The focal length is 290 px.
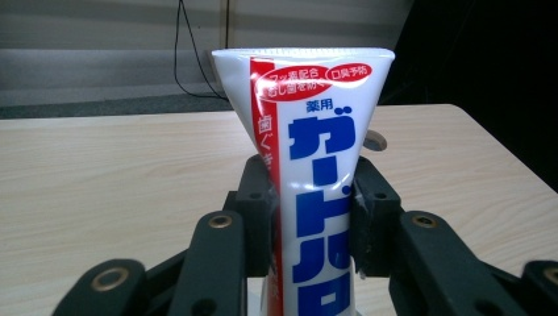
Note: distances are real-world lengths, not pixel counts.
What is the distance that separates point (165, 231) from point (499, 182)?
469mm

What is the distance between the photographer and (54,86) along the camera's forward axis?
1.246 m

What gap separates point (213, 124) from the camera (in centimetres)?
40.9

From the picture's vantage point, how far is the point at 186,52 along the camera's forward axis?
1319 mm

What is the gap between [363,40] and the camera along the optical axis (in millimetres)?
1577

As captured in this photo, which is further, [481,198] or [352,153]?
[481,198]

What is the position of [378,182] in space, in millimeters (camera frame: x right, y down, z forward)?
(30, 7, 84)

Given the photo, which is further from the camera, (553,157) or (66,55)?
(66,55)

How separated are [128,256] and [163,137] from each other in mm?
162

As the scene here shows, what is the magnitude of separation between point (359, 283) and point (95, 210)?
0.279 meters

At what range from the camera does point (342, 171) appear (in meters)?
0.084

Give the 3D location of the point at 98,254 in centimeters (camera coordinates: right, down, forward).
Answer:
(-16.6, 9.0, 26.1)

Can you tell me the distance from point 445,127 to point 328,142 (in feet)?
1.676

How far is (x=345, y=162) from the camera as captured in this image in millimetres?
84

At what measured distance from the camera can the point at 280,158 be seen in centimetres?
8.1

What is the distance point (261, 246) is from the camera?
0.251 ft
